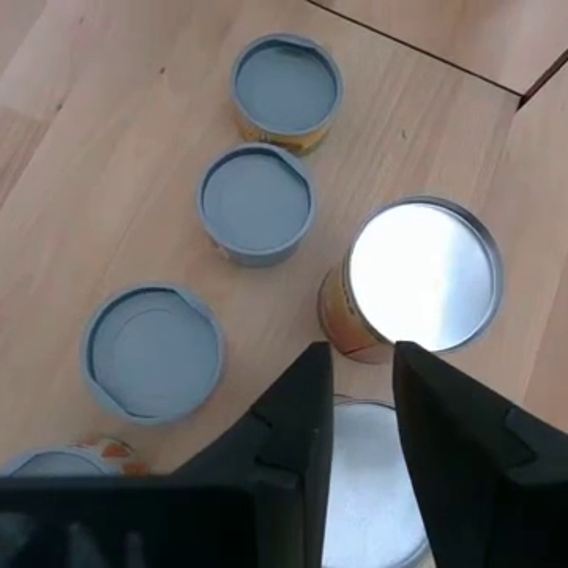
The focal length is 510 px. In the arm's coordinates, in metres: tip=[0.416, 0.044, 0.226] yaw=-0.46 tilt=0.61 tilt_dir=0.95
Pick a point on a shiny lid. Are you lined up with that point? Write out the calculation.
Shiny lid: pixel (374, 529)
Going straight down, the gripper lands at: (301, 396)
Error right in the picture ≈ 0.020 m
Error up in the picture ≈ -0.052 m
Picture right, in the arm's axes = (cos(yaw), sin(yaw)) = (cos(-0.46), sin(-0.46)) = (0.896, -0.444)
Picture up, in the arm's axes = (-sin(yaw), cos(yaw)) = (0.444, 0.896)
Move = error right * picture right + error up * picture up = 0.020 * (0.896, -0.444) + (-0.052) * (0.444, 0.896) = (-0.005, -0.055) m
Target = tip + move = (0.416, 0.044) + (-0.005, -0.055) = (0.411, -0.011) m
Length of the move = sqrt((-0.005)^2 + (-0.055)^2) = 0.055 m
Lined up (within 0.02 m)? 0.055 >= 0.02, so no
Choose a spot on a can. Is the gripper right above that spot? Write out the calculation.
Can: pixel (286, 85)
Going straight down, the gripper lands at: (301, 396)
Error right in the picture ≈ -0.016 m
Error up in the picture ≈ 0.175 m
Picture right, in the arm's axes = (cos(yaw), sin(yaw)) = (cos(-0.46), sin(-0.46)) = (0.896, -0.444)
Picture up, in the arm's axes = (-sin(yaw), cos(yaw)) = (0.444, 0.896)
Move = error right * picture right + error up * picture up = -0.016 * (0.896, -0.444) + 0.175 * (0.444, 0.896) = (0.063, 0.164) m
Target = tip + move = (0.416, 0.044) + (0.063, 0.164) = (0.479, 0.208) m
Length of the move = sqrt(0.063^2 + 0.164^2) = 0.176 m
Lined up (within 0.02 m)? 0.176 >= 0.02, so no
